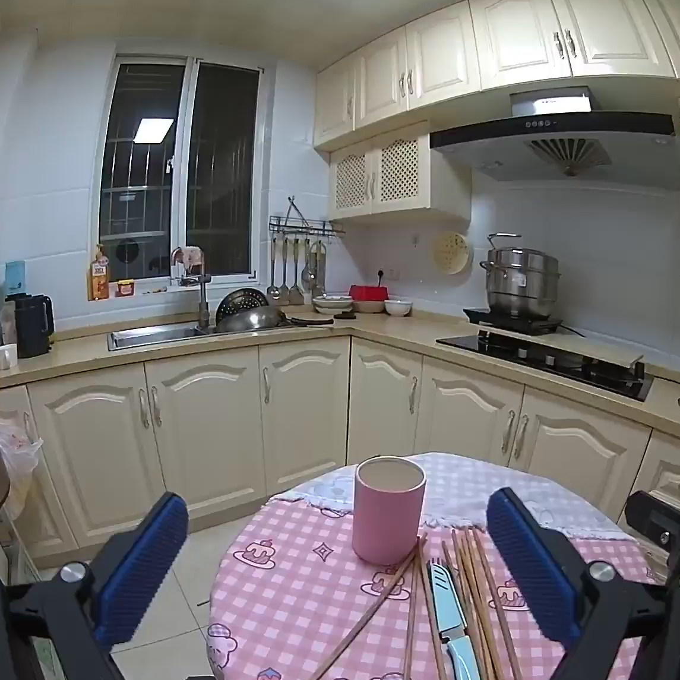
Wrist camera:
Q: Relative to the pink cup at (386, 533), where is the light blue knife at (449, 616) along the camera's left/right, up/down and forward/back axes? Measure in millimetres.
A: Right 59 millimeters, then down 70 millimeters, then back 76 millimeters.
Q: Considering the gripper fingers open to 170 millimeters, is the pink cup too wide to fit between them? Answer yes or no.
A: No.
